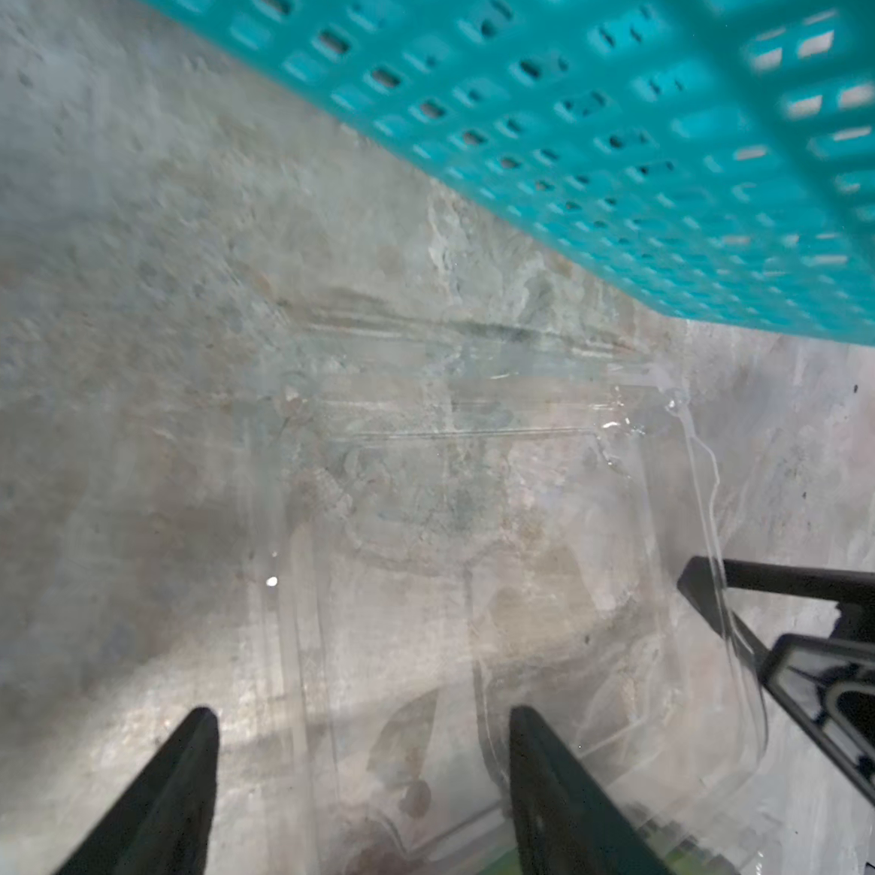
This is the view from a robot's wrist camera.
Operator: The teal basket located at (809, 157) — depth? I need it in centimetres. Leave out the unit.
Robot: 7.2
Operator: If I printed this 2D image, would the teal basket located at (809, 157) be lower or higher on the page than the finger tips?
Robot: higher
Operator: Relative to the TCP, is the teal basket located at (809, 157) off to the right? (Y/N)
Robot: Y
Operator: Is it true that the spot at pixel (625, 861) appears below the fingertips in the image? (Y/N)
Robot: Y
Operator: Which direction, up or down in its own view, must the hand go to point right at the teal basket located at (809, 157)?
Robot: up
